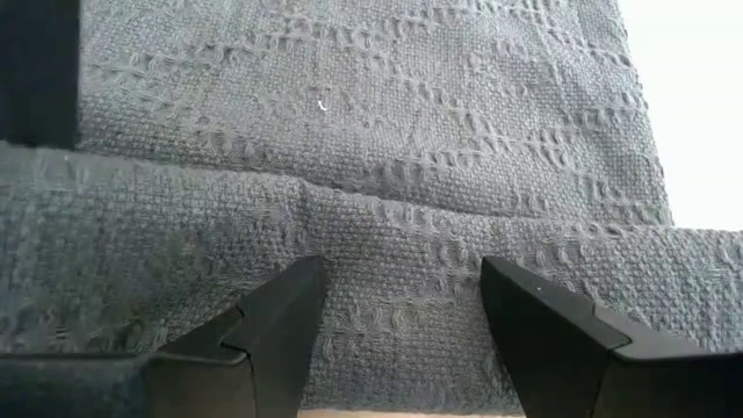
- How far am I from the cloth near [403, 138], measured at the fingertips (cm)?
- Roughly 5.2 cm.
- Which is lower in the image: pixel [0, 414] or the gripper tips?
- Pixel [0, 414].
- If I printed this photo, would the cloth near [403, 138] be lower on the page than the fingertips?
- No.
